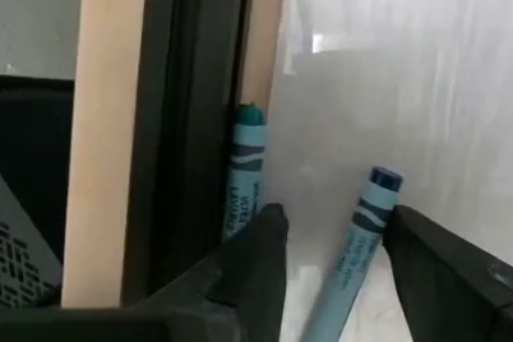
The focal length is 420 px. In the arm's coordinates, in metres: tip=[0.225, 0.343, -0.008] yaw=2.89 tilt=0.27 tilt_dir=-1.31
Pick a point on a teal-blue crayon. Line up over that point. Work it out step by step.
Teal-blue crayon: pixel (338, 285)
Spot straight below the gripper: (339, 225)
Error right in the image ≈ 0.001 m
Error up in the image ≈ -0.011 m
Image right, in the arm's axes = (cos(yaw), sin(yaw)) = (cos(2.89), sin(2.89)) = (-0.969, 0.249)
Image up, in the arm's axes = (-sin(yaw), cos(yaw)) = (-0.249, -0.969)
Move = error right · image right + error up · image up = 0.001 · (-0.969, 0.249) + (-0.011) · (-0.249, -0.969) = (0.002, 0.011) m
Goal = tip + move = (0.225, 0.343) + (0.002, 0.011) = (0.227, 0.354) m
Distance to move = √(0.002² + 0.011²) = 0.011 m
Lined up before the move (within 0.02 m)? 0.011 < 0.02, so yes
